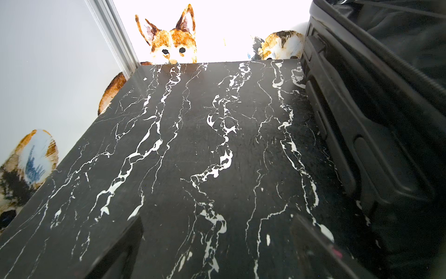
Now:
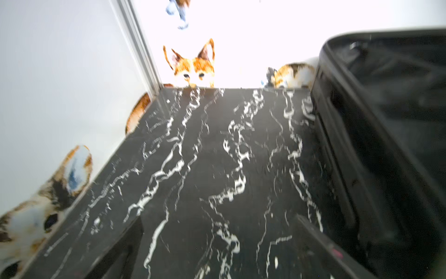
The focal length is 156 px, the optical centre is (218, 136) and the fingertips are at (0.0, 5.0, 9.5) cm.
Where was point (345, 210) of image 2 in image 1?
[344, 174]
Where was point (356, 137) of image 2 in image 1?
[356, 89]
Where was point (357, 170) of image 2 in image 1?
[360, 121]
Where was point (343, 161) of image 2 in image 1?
[341, 117]
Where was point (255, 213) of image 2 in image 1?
[243, 188]
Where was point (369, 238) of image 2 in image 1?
[374, 197]
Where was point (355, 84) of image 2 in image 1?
[357, 29]
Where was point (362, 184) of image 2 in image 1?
[367, 136]
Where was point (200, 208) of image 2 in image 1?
[181, 188]
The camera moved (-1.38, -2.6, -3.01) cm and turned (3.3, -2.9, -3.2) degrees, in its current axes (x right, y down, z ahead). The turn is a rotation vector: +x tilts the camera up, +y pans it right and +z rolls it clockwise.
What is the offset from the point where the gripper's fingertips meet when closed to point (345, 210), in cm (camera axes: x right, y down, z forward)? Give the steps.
Match in image 1: (344, 174)
Lens distortion: small, but non-square pixels can throw off triangulation
Depth by eye: about 17.0 cm
Right of the camera: about 13.8 cm
Down from the camera: about 7.5 cm
From the fingertips = (right, down, depth) - fingertips = (13.8, 7.5, 17.0) - (0.0, 5.0, 9.5) = (13.8, 2.5, 7.5) cm
Between the fingers? no
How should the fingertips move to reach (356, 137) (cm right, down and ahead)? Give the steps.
Match in image 1: (356, 89)
Lens distortion: small
Corrected for the turn = (356, 89) rotated by (-3.3, 2.9, 3.2) degrees = (371, 105)
Disparity in y = 105 - 137 = -32 px
Pixels from centre = 105 - 136 = -31 px
Depth = (focal length * move down - pixels from centre * move ahead) / disparity = (156 * (-2.6) - (-31) * (-3.01)) / (-32) = (-405.6 - 93.31) / (-32) = -498.91 / (-32) = 15.6 cm
Right of the camera = (x - centre x) * depth / focal length = (356 - 218) * 15.6 / 156 = 13.8 cm
Down from the camera = (y - centre y) * depth / focal length = (137 - 136) * 15.6 / 156 = 0.1 cm
From the fingertips = (right, down, depth) - fingertips = (13.8, 0.1, 15.6) - (0.0, 5.0, 9.5) = (13.8, -4.9, 6.1) cm
Between the fingers? no
